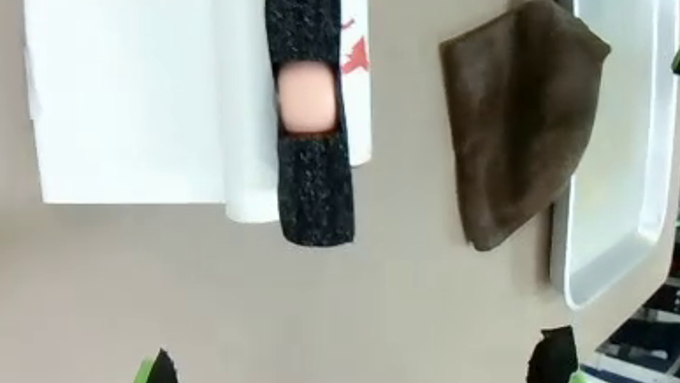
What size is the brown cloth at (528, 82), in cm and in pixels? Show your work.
Physical size: about 15.8 cm
Endpoints: (519, 7), (544, 208)
Apparent size = sqrt((544 - 519)^2 + (208 - 7)^2) = 203 px
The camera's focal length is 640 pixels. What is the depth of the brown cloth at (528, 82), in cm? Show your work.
Distance = focal length * physical size / apparent size = 640 * 15.8 / 203 = 49.8 cm
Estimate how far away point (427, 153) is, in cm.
43.2
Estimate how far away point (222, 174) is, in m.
0.250
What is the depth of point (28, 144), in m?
0.261
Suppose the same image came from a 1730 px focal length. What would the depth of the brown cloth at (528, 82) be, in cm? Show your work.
Distance = focal length * physical size / apparent size = 1730 * 15.8 / 203 = 134.7 cm
